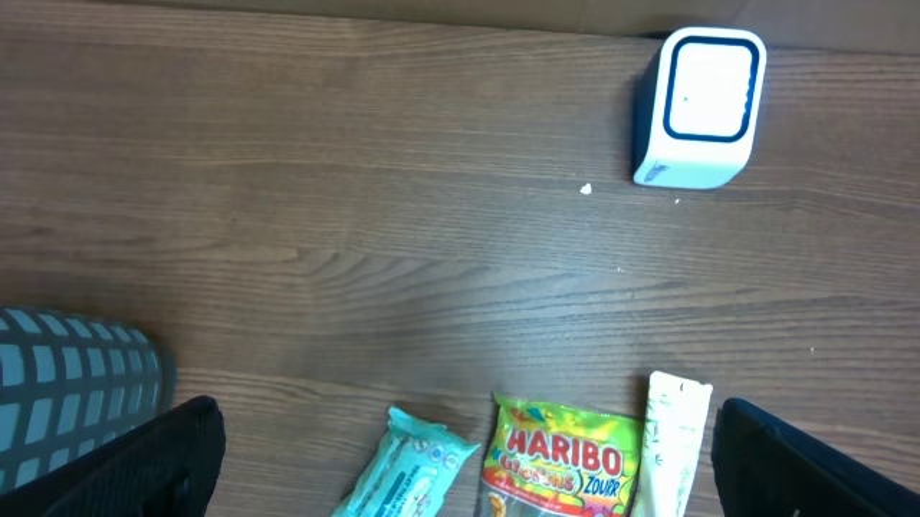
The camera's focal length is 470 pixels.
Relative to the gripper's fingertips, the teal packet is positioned 4.5 cm left, 26.5 cm down and 19.8 cm forward.
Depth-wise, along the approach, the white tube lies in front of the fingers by 23.8 cm.
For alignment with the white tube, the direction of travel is right.
